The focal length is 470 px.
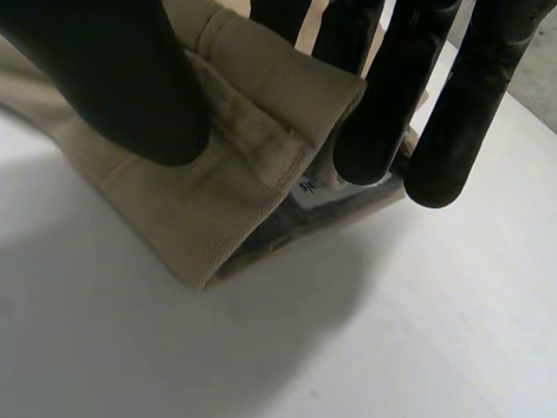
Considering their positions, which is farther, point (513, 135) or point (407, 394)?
point (513, 135)

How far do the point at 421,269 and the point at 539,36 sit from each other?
0.421 meters

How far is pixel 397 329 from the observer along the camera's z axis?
0.936ft

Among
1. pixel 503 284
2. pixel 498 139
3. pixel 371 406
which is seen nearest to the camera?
pixel 371 406

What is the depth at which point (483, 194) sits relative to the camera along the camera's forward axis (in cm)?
40.9

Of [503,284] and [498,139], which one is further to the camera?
[498,139]

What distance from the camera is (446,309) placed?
12.24 inches

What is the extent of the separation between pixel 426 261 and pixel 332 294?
0.088m

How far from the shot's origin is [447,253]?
34.3cm

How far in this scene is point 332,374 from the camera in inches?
9.88

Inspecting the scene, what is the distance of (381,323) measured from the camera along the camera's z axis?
0.282m

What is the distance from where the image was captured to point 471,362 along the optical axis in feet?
0.967

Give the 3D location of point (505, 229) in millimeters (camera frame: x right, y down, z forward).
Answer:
(195, 17, 393)

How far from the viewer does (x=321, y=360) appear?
0.252 metres

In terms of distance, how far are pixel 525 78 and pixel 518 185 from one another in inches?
8.67

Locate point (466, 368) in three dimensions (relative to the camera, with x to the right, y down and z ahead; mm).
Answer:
(118, 100, 291)

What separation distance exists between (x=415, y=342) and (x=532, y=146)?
1.133ft

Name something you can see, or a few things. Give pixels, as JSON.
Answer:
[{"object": "waistband", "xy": [261, 115]}]
